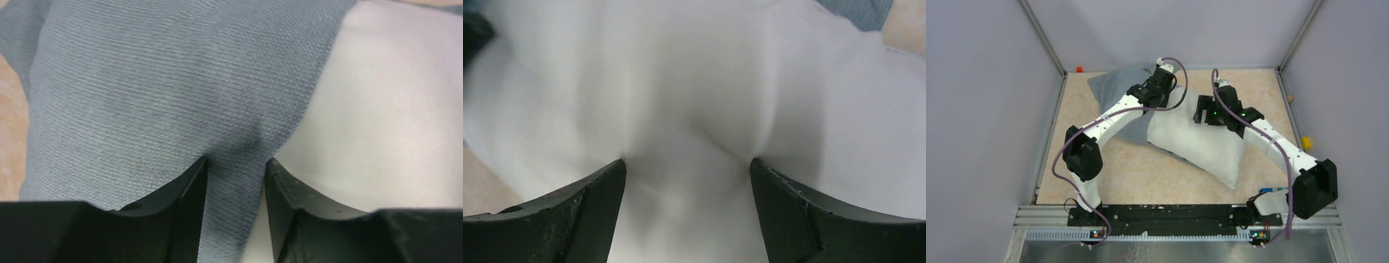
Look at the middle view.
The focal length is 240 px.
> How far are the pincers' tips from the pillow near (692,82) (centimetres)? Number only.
5.3
